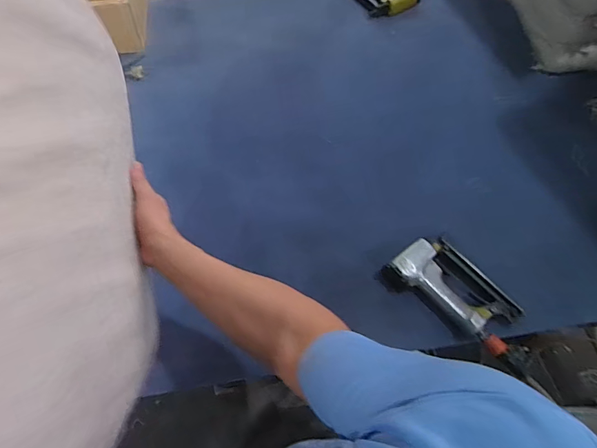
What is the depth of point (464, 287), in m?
0.690
